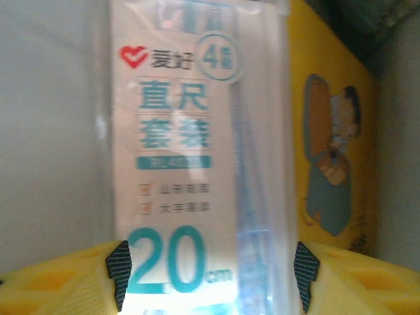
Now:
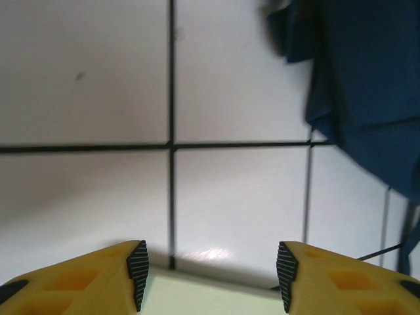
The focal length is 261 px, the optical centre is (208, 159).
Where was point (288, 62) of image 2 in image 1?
out of view
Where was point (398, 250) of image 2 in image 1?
out of view
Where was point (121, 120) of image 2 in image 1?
out of view
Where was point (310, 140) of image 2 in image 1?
out of view
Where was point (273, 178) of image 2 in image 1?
out of view
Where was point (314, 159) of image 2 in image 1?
out of view
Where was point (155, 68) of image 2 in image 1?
out of view
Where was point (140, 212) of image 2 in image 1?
out of view
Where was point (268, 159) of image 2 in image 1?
out of view
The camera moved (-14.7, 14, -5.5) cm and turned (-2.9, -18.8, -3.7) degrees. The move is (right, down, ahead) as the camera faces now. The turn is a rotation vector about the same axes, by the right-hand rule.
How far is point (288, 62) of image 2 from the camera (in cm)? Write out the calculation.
In image 1: out of view, so can't triangulate
Depth: about 14.9 cm
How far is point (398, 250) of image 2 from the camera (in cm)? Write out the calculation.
In image 1: out of view, so can't triangulate
Depth: about 24.3 cm
